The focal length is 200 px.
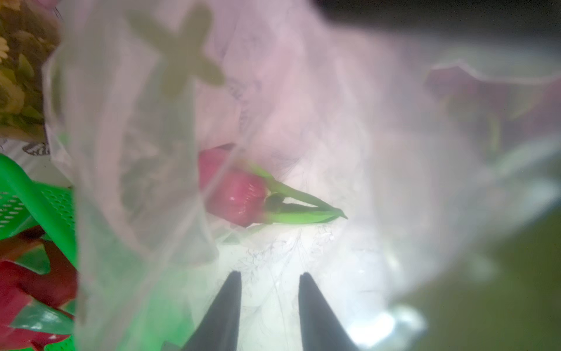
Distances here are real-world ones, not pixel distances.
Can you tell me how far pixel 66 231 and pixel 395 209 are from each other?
370 mm

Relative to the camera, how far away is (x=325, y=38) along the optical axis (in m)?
0.287

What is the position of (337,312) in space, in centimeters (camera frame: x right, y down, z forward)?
(8.8, 17.6, 26.2)

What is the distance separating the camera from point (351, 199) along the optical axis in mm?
272

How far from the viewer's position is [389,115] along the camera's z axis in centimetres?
28.1

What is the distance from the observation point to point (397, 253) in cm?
26.7

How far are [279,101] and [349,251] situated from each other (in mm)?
216

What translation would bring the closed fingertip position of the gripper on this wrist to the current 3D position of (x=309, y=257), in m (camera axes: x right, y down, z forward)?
(0.051, 0.058, 0.170)

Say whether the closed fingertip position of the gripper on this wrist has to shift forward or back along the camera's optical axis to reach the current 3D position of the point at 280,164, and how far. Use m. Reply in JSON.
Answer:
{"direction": "forward", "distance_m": 0.177}

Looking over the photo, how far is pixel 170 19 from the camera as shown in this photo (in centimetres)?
28.3

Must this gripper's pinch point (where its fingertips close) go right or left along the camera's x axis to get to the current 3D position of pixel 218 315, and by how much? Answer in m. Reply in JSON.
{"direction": "left", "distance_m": 0.018}

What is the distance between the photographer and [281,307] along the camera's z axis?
26.0cm

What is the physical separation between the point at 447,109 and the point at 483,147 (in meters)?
0.070

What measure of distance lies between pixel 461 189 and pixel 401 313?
18.0cm

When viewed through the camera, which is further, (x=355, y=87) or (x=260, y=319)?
(x=355, y=87)

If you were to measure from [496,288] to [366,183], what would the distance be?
8.49 inches

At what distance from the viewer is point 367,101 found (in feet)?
0.924

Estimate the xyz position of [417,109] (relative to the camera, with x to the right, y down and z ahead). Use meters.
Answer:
(0.210, -0.083, 0.282)

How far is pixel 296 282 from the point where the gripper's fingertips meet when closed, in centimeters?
19.2

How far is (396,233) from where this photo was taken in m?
0.270

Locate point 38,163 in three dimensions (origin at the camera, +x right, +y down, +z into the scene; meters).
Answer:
(-0.315, -0.011, 0.265)

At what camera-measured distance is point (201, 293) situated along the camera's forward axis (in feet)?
0.847

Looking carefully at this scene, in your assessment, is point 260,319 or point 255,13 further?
point 255,13

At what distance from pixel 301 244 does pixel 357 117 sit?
0.604ft
